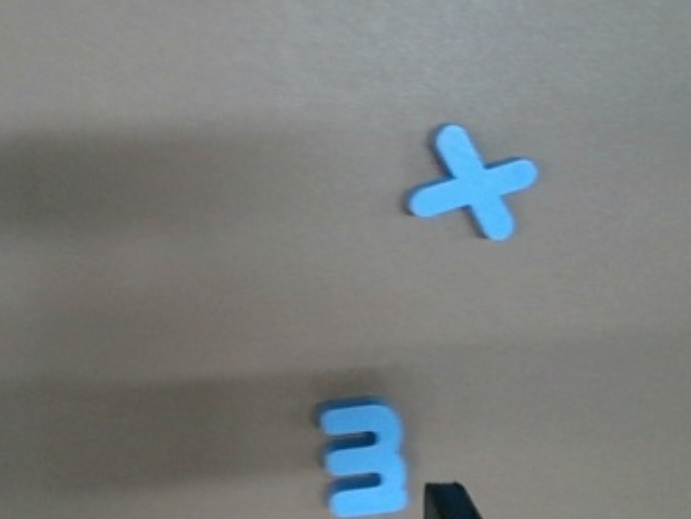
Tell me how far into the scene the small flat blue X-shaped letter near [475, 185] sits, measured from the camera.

Approximately 230 millimetres.

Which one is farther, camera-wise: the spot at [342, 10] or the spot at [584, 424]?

The spot at [584, 424].

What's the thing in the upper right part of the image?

A blue x-shaped piece

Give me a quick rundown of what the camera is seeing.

Two flat blue pieces shaped like characters sit on a plain grey-brown surface, one like an x and the other like an m turned on its side. Soft shadows stretch across the left side, and a dark tip pokes in at the bottom edge. The rest of the surface is empty.

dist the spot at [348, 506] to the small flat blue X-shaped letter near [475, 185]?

Approximately 106 millimetres.

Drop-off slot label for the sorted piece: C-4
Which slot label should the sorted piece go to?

The sorted piece should go to slot C-4.

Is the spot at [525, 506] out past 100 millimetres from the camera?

Yes.

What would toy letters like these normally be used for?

They're normally used for helping kids learn the alphabet and spell words.

